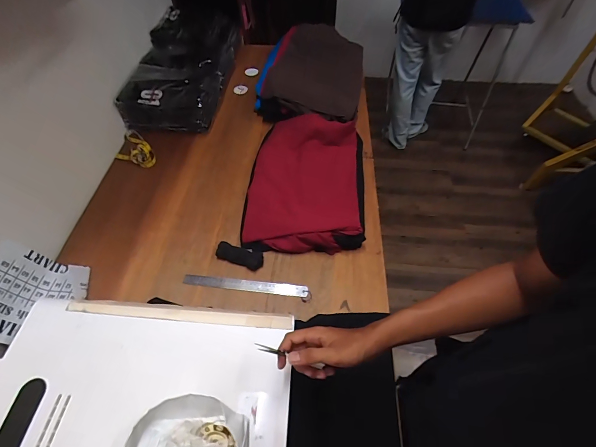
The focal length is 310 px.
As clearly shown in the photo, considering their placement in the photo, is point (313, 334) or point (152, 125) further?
point (152, 125)

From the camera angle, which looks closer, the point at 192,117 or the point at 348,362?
the point at 348,362

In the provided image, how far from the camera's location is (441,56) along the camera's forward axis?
75.32 inches

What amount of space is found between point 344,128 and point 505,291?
2.522 feet

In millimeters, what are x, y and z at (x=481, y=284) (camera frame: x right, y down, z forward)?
(269, 89, 448)

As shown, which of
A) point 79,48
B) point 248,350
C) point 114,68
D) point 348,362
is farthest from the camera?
point 114,68

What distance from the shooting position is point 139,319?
0.573 meters

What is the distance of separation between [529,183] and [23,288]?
8.586 ft

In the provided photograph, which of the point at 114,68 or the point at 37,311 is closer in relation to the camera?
the point at 37,311

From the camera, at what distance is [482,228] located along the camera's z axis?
1.914 m

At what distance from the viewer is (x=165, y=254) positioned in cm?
85.6

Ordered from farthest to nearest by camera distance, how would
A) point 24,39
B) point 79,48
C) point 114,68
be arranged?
point 114,68, point 79,48, point 24,39

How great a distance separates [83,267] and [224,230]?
37.5cm

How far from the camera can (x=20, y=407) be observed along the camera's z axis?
49.1 centimetres

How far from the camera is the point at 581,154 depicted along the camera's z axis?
1.825m

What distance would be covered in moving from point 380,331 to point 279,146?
2.461 ft

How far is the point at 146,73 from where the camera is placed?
44.26 inches

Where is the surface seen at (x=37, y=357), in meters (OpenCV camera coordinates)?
(-0.454, 0.234, 0.534)

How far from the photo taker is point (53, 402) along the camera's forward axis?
49.6 centimetres

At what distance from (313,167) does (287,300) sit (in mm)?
463

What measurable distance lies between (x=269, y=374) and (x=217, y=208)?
548 mm

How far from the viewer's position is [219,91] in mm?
1213

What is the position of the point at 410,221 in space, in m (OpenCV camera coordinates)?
(0.705, -0.013, 1.913)
